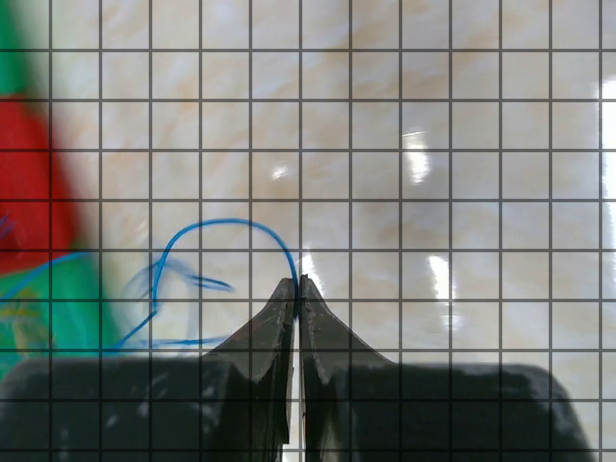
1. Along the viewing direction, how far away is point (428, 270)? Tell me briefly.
Somewhere near 18.9 centimeters.
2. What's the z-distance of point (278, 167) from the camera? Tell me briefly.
Around 21.2 centimeters.
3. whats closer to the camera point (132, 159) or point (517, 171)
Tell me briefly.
The closer one is point (517, 171).
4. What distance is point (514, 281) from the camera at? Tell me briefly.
Depth: 17.2 centimeters.
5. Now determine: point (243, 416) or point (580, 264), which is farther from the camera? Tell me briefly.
That would be point (580, 264).
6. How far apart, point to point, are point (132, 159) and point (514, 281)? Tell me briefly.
Around 24.9 centimeters.
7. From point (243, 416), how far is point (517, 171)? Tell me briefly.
It comes to 16.2 centimeters.
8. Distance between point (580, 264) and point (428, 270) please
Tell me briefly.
Straight line: 6.3 centimeters.
